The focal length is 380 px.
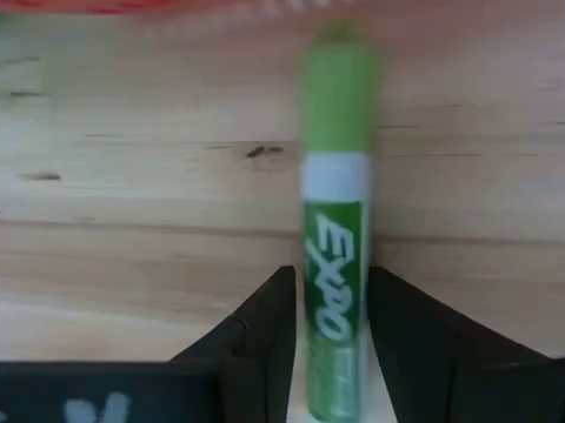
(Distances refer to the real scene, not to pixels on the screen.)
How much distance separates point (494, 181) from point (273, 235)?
0.194 feet

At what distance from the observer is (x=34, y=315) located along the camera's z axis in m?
0.150

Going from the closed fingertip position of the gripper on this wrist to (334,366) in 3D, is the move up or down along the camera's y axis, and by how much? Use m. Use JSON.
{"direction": "down", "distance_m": 0.020}

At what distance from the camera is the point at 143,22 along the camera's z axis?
0.106 m

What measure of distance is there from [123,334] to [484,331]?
0.396ft

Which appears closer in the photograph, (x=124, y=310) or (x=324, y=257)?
(x=324, y=257)

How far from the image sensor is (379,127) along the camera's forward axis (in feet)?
0.309

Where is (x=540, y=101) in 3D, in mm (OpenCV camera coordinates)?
(57, -24, 83)

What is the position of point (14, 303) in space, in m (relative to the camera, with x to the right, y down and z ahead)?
(-0.105, 0.036, 0.152)

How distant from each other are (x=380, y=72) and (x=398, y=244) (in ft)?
0.145

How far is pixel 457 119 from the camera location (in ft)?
0.290

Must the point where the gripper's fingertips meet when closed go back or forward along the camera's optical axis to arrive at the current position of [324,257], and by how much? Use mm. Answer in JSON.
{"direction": "back", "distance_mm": 18}

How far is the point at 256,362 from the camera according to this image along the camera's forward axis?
0.057m

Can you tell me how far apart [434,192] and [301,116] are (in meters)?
0.039

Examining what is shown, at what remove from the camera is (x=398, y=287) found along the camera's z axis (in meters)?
0.088

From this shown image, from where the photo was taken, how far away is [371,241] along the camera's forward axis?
4.04 inches

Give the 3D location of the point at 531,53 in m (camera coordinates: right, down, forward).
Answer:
(0.054, -0.034, 0.081)

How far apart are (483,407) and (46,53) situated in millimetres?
141

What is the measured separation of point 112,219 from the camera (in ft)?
0.415

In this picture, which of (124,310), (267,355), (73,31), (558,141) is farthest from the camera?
(124,310)

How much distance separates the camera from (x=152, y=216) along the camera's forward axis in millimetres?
121

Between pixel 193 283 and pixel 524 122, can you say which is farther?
pixel 193 283

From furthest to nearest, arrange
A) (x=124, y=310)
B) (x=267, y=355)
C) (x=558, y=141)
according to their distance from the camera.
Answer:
1. (x=124, y=310)
2. (x=558, y=141)
3. (x=267, y=355)

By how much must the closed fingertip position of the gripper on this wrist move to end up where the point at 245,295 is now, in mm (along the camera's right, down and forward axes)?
(-25, 7, 10)

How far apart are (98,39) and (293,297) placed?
92 mm

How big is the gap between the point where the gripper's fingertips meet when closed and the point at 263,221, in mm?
25

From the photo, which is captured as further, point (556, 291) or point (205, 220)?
point (205, 220)
